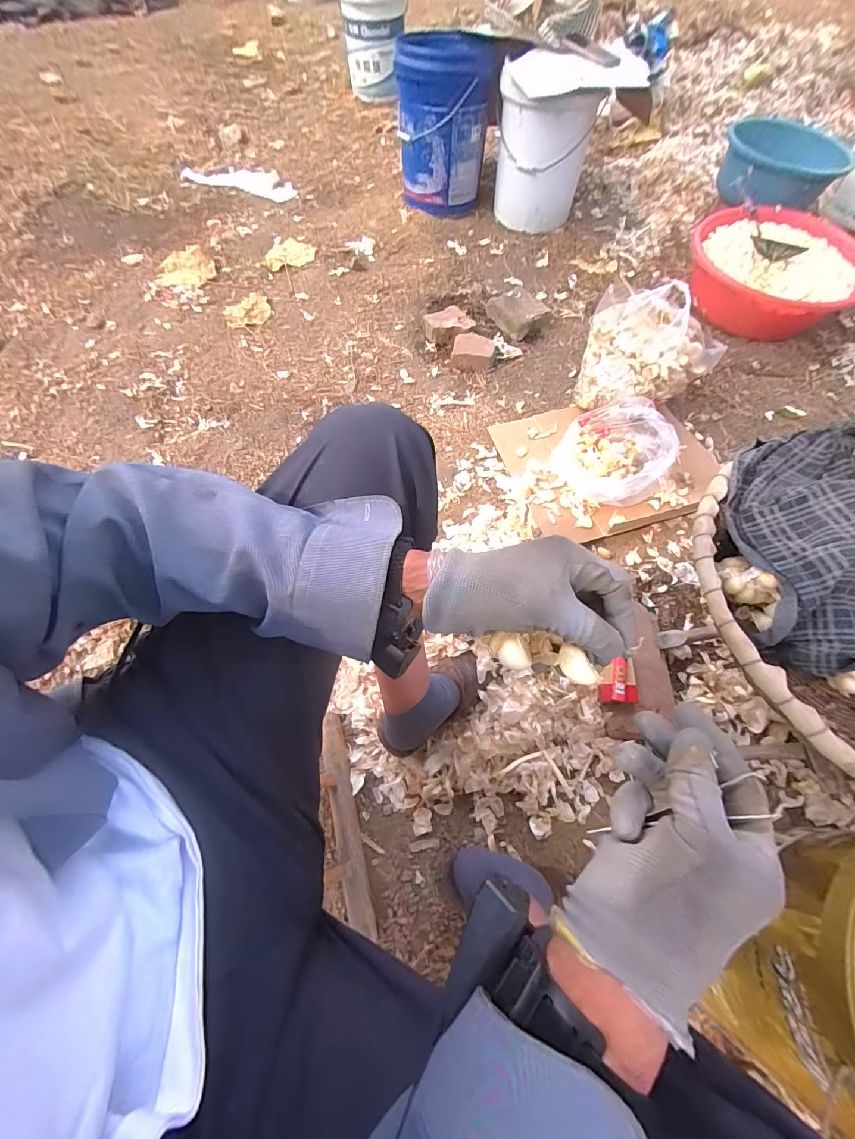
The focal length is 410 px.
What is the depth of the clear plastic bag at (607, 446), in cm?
97.0
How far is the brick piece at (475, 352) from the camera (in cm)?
118.0
